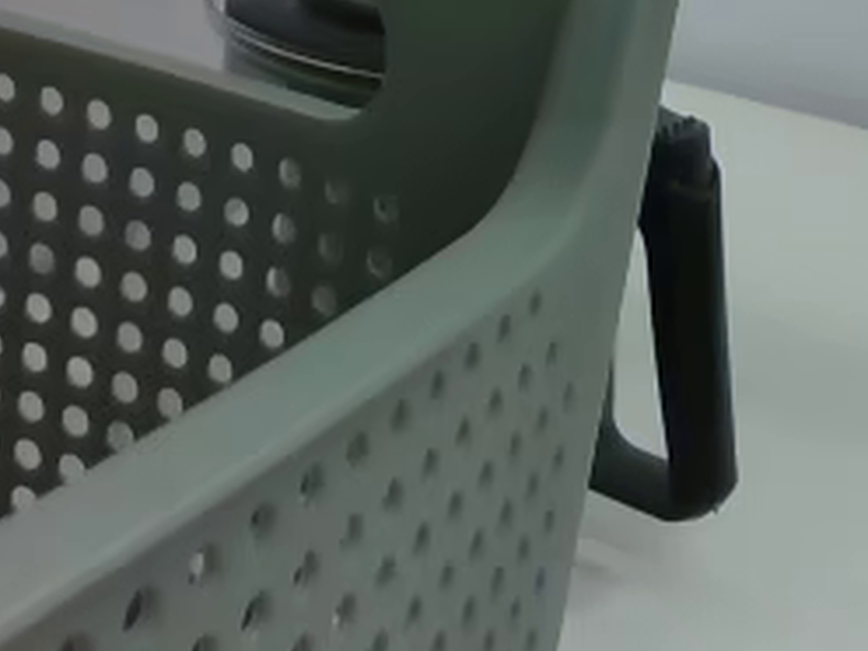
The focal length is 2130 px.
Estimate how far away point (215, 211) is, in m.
0.381
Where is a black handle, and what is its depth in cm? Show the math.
Position in the image: (680, 208)
Opposite edges: (657, 515), (719, 170)
Apparent size = √((719 − 657)² + (515 − 170)²) = 351 px
Actual size ≈ 8.0 cm
Depth = focal length × actual size / apparent size = 2130 × 8.0 / 351 = 48.5 cm
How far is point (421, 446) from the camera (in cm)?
24.8
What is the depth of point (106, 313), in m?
0.395
